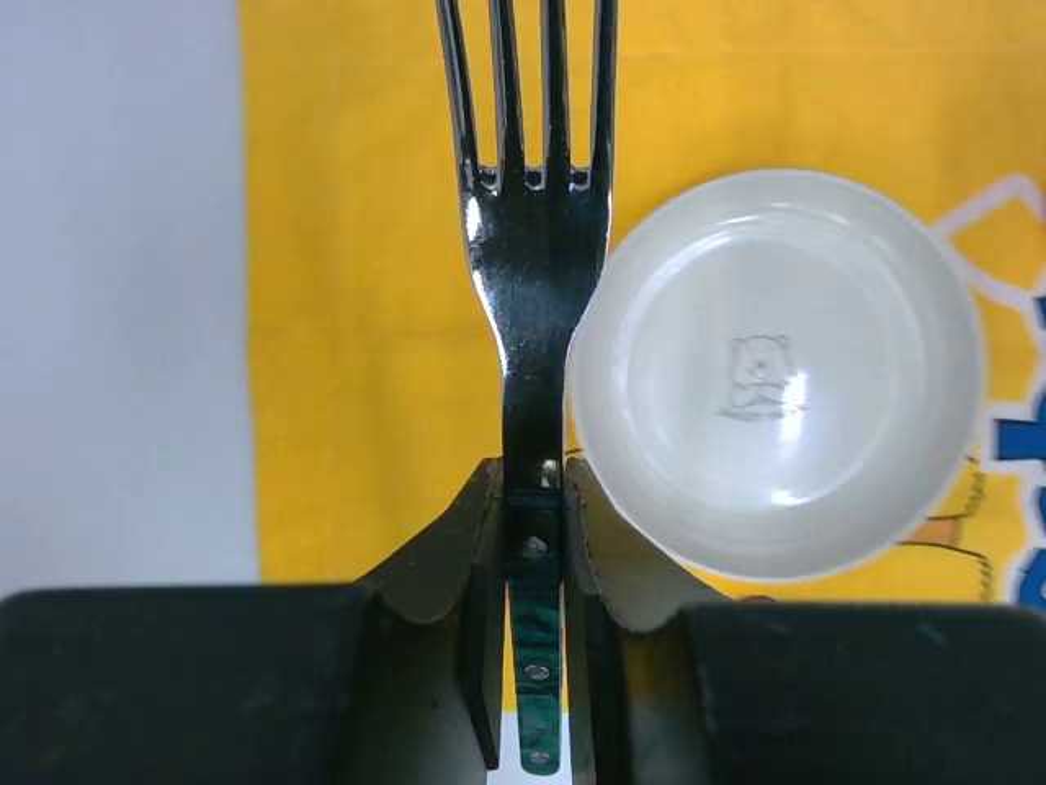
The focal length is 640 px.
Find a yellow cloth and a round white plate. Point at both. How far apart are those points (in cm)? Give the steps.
Yellow cloth: at (912, 98), depth ≈ 31.7 cm
Round white plate: at (778, 350), depth ≈ 32.4 cm
Difference in the image plane ≈ 14.2 cm
Depth difference = 32.4 - 31.7 = 0.7 cm
Total distance = √(difference in the image plane² + depth difference²) = √(14.2² + 0.7²) = 14.2 cm
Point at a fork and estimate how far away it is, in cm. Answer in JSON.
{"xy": [535, 224], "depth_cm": 11.2}
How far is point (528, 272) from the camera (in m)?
0.11
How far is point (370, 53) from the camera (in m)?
0.32
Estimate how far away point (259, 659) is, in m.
0.03
